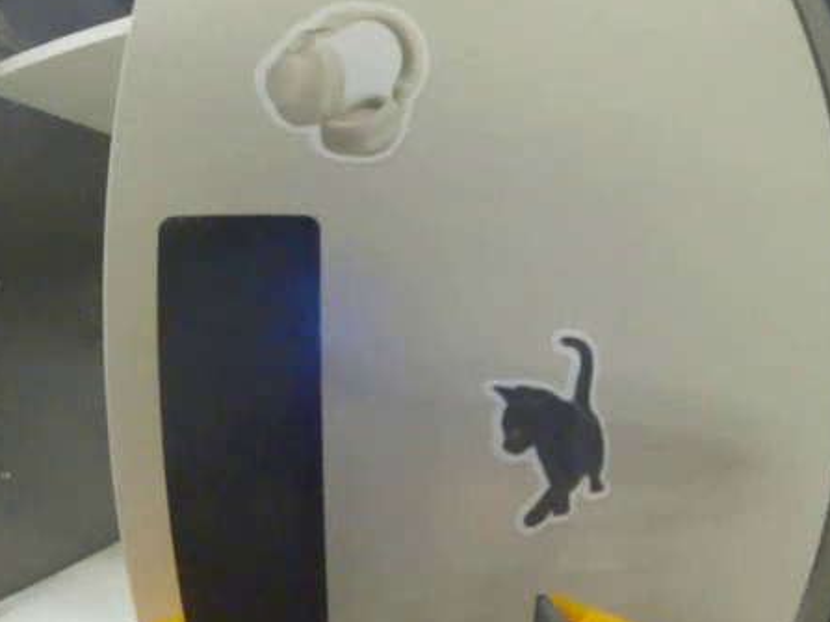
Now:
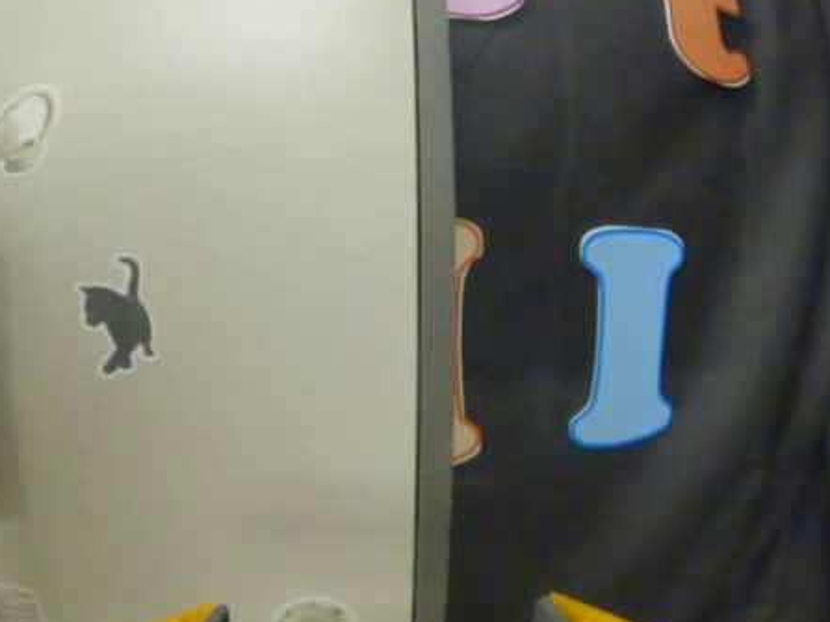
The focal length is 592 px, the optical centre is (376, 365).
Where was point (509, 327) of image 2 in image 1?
hidden
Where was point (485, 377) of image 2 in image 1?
hidden
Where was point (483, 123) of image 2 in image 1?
hidden
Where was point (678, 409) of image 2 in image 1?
out of view
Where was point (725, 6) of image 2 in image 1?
out of view
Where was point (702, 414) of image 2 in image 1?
out of view
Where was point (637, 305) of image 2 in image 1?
out of view
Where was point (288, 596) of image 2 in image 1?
out of view
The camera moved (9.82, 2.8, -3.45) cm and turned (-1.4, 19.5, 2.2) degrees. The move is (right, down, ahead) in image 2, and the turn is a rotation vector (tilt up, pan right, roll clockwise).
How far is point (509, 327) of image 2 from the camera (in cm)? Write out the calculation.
In image 1: hidden, so can't triangulate
Estimated depth ≈ 65.6 cm
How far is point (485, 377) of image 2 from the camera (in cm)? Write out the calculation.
In image 1: hidden, so can't triangulate
Estimated depth ≈ 66.3 cm
